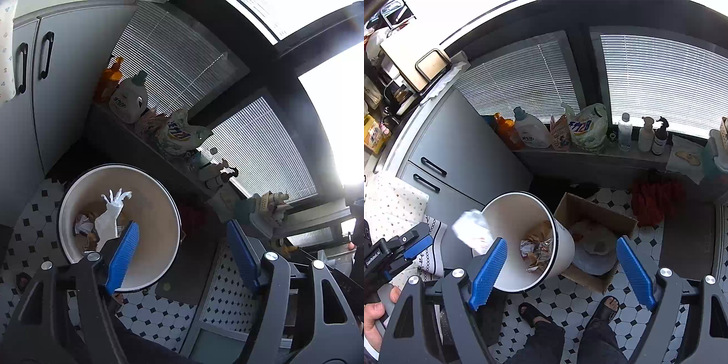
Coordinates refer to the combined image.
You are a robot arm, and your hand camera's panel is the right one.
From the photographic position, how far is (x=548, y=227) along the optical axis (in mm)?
549

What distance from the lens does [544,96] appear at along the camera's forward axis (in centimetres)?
68.5

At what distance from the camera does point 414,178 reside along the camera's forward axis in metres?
0.445

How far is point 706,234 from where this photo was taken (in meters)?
0.662

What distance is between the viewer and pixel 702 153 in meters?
0.542

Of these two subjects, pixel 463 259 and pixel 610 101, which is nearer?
pixel 610 101

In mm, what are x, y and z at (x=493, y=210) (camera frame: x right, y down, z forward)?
(-142, 75, 447)

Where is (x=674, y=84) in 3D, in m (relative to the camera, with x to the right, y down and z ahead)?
(0.437, -0.355, 0.405)

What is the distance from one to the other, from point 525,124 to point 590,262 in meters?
0.738

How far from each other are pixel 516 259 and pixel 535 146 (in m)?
0.557

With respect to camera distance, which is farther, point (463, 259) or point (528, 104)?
point (528, 104)

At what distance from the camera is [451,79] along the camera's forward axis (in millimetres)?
479

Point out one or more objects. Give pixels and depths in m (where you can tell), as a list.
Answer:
- cardboard box (589,210)
- tissue (472,229)
- red cloth (653,198): 0.729 m
- sill (589,154): 0.766 m

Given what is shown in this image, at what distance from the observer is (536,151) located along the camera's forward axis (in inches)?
34.52

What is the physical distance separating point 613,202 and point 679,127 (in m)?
0.603

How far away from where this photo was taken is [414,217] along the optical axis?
421 millimetres

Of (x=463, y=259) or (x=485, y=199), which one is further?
(x=485, y=199)

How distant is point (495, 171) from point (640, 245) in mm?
878
